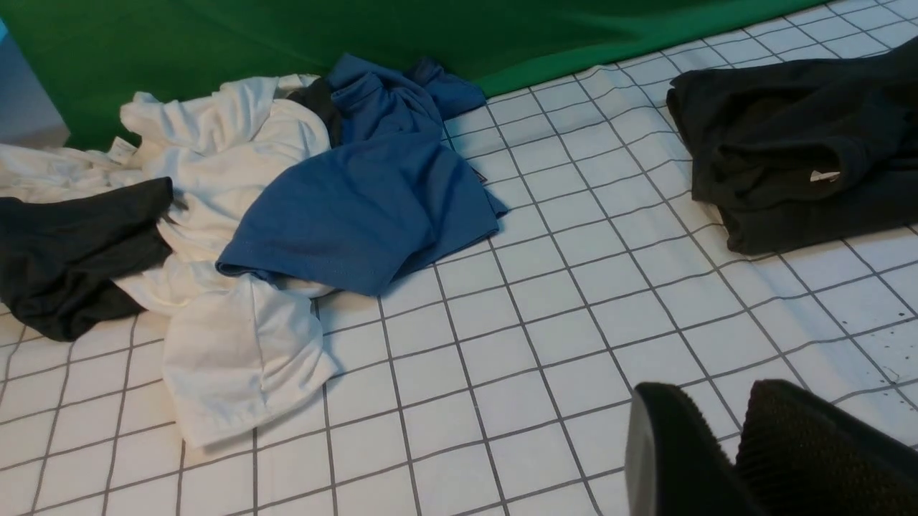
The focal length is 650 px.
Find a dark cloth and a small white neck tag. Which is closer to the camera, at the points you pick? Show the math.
Dark cloth: pixel (64, 251), depth ≈ 51.1 cm
Small white neck tag: pixel (823, 176), depth ≈ 45.1 cm
Comparison: 45.1 < 51.1
Closer: small white neck tag
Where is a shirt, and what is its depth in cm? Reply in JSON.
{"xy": [788, 143], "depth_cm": 45.8}
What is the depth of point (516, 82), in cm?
66.8
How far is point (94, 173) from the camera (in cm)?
60.7
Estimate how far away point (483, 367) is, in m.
0.441
